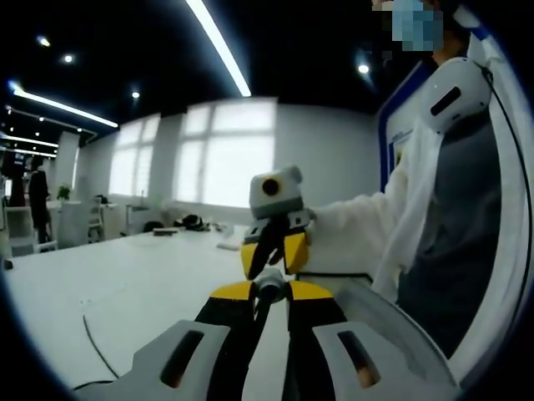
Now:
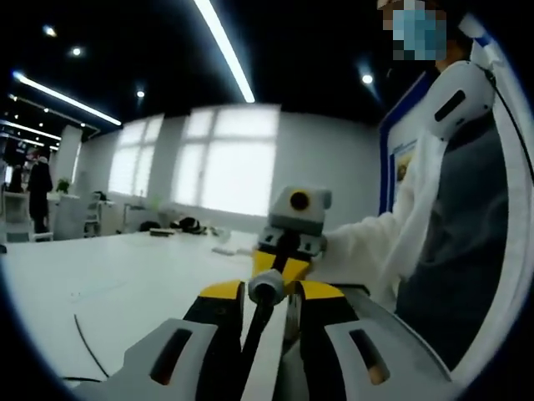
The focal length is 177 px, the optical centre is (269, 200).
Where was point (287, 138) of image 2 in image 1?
[285, 129]
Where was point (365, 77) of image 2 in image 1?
[361, 67]
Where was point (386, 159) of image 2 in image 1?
[385, 147]
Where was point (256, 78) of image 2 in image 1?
[252, 73]
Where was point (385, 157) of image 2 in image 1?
[384, 145]
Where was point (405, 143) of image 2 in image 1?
[404, 131]
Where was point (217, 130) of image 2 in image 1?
[215, 126]
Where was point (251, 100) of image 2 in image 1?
[248, 94]
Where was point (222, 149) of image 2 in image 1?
[221, 144]
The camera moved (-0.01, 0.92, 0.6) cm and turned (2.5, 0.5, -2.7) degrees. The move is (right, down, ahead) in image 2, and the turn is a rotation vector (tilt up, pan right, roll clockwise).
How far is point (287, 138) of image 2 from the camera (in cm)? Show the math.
Same point in image 1: (285, 129)
Lens distortion: small
Without the rotation = (285, 129) rotated by (-2.5, -0.5, 2.7) degrees = (286, 139)
Parallax in x = 286 - 287 = -1 px, too small to triangulate
Depth ≈ 247.0 cm
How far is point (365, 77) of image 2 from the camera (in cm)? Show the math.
Same point in image 1: (361, 67)
Lens distortion: too large to triangulate
Depth ≈ 153.9 cm
